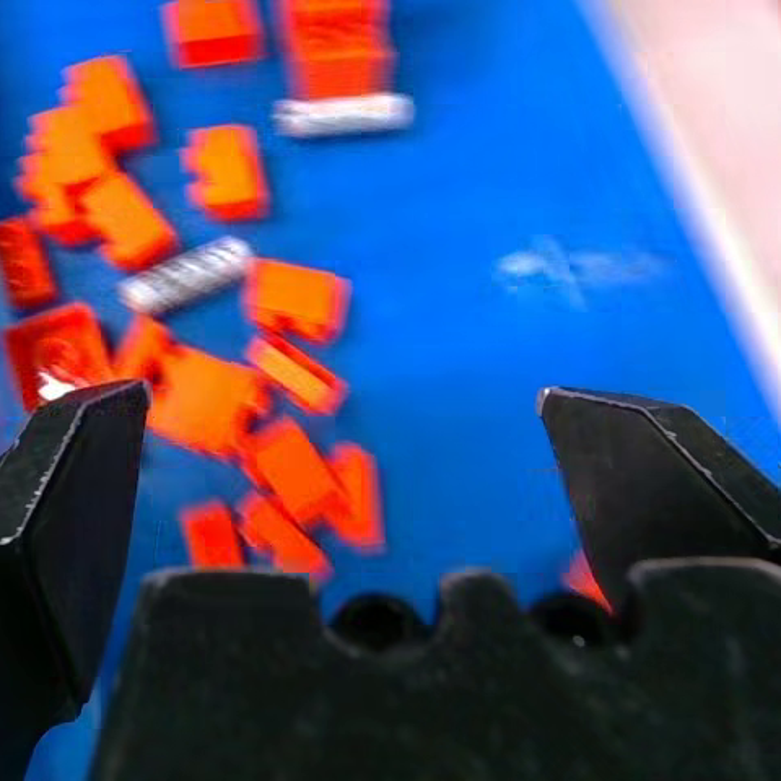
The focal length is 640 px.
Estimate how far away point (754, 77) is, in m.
0.267
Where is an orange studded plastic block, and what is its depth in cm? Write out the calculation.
Position in the image: (231, 191)
Edge pixels: (218, 125), (232, 220)
Apparent size = √((232 - 218)² + (220 - 125)²) = 96 px
Physical size ≈ 3.5 cm
Distance = focal length · physical size / apparent size = 640 · 3.5 / 96 = 23.3 cm
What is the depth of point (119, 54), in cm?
24.5
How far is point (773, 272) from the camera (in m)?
0.240
